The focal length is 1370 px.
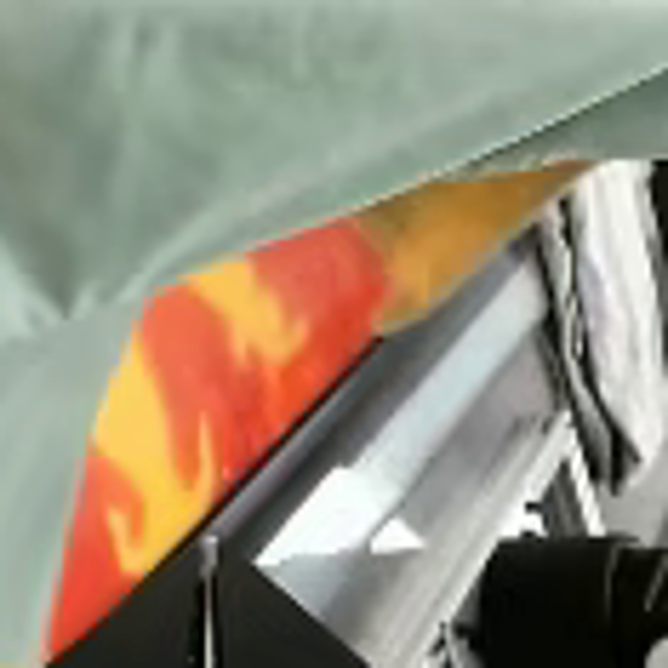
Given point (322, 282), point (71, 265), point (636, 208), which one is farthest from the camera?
point (636, 208)

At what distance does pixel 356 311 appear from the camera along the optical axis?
0.72m

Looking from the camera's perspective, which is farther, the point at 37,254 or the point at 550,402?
the point at 550,402

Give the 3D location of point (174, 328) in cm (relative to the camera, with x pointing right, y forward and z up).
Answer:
(-6.7, 57.2, 0.2)

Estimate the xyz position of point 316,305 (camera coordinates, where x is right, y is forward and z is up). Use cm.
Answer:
(-0.9, 68.3, 1.4)

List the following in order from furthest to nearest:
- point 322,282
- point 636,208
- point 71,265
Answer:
point 636,208, point 322,282, point 71,265

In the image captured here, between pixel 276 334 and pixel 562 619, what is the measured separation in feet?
0.71

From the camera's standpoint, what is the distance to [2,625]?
460 millimetres

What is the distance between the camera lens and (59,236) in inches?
18.00

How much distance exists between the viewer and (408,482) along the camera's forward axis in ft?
2.39

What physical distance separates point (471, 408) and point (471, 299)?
0.07m

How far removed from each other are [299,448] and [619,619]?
191mm

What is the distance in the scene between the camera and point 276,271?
25.55 inches

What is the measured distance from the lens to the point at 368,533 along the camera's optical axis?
0.69 metres

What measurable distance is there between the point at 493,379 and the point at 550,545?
0.427 ft

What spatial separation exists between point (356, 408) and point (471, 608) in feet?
0.41

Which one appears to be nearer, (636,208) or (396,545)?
(396,545)

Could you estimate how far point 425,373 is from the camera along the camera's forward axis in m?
0.76

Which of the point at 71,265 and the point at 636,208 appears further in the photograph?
the point at 636,208

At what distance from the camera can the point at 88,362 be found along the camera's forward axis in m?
0.52

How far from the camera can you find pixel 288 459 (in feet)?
2.12

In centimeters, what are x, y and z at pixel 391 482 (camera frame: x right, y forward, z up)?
(2.9, 71.1, -7.7)

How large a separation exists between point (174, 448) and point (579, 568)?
0.26 metres
